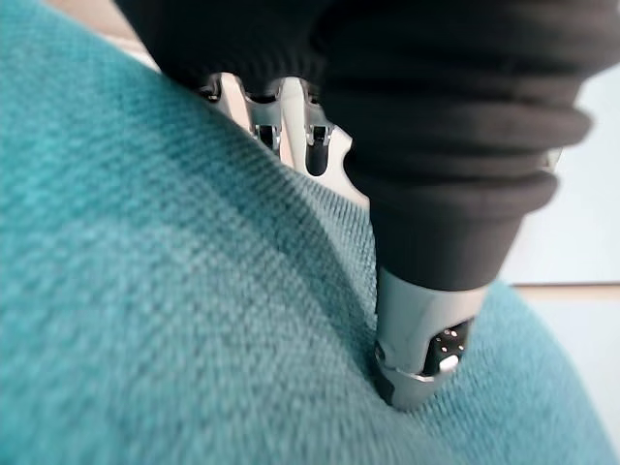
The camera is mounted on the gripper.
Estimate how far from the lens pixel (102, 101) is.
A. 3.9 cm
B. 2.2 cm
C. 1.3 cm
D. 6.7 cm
D
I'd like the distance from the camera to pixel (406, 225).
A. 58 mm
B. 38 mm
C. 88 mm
A
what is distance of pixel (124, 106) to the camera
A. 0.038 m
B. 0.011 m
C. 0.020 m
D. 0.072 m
D
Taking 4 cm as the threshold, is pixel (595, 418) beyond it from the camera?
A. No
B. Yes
B
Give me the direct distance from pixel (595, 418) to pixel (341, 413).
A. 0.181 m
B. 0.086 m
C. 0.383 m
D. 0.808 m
B
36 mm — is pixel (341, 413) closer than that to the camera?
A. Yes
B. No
B
